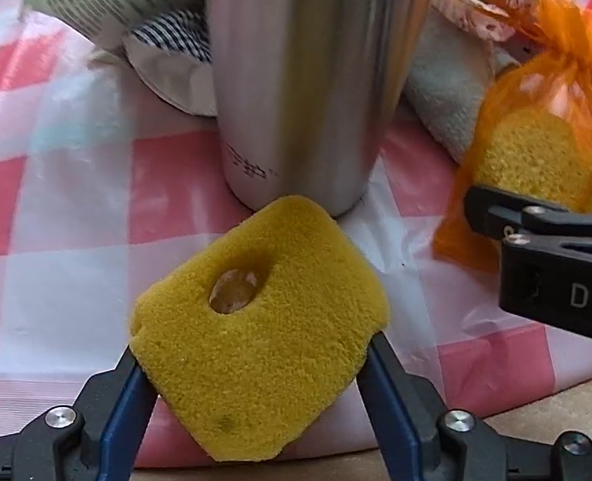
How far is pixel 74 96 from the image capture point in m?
0.19

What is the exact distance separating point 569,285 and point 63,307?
161 millimetres

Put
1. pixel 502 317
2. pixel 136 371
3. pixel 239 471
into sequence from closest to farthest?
pixel 136 371, pixel 239 471, pixel 502 317

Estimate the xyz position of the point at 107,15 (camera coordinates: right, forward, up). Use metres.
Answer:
(-0.080, 0.152, 0.099)

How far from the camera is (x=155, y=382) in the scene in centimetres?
9.2

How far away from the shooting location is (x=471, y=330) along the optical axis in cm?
15.3

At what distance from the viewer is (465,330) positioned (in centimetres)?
15.2

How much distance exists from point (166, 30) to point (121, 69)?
0.221 feet

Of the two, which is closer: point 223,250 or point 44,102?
point 223,250

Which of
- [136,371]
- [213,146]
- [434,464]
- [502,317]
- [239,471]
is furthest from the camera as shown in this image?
[213,146]

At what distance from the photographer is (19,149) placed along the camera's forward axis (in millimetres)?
174

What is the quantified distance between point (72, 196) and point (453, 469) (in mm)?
172

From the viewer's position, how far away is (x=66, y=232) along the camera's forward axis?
0.16 meters

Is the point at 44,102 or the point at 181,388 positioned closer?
the point at 181,388

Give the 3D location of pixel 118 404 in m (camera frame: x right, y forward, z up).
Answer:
(-0.037, 0.079, -0.035)

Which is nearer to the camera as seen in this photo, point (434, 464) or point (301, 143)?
point (434, 464)

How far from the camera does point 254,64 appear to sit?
4.04 inches

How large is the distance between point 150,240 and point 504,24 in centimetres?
17.9

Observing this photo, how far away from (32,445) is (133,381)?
0.099 ft

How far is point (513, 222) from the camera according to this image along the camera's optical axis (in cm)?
11.7

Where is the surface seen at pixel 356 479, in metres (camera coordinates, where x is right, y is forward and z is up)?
(0.022, 0.126, -0.081)

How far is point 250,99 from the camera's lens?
0.378 feet

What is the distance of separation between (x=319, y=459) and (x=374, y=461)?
0.064 feet
